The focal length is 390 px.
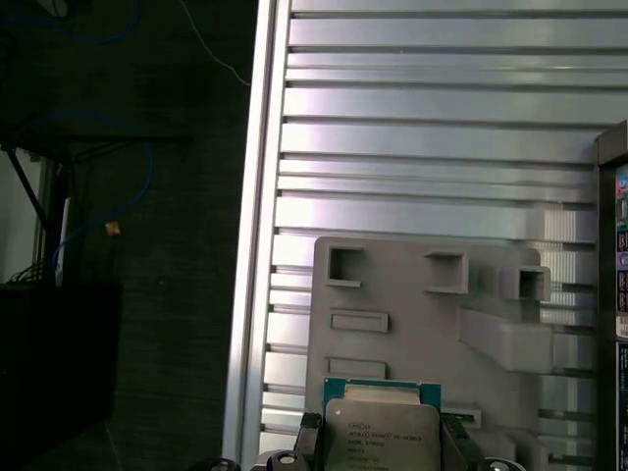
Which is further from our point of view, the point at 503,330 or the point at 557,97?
the point at 557,97

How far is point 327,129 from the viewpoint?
400 millimetres

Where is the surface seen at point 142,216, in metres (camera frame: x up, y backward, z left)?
(0.077, -1.203, 0.529)

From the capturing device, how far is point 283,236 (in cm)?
39.6

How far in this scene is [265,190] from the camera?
0.40 meters

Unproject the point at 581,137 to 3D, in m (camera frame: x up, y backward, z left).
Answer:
(0.099, -0.370, -0.258)

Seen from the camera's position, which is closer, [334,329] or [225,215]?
[334,329]

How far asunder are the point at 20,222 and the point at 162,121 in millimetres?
506

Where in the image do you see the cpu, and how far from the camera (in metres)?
(380,433), 0.149 metres

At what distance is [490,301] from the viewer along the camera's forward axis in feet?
1.20

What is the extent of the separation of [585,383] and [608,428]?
0.124 ft

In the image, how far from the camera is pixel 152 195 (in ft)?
3.95

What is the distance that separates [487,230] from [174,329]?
1.02 metres

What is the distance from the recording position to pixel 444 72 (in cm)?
39.0

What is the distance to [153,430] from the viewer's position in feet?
3.77

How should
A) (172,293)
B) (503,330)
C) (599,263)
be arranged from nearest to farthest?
1. (503,330)
2. (599,263)
3. (172,293)

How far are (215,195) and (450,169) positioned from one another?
3.003 feet

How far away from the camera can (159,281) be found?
3.877 feet
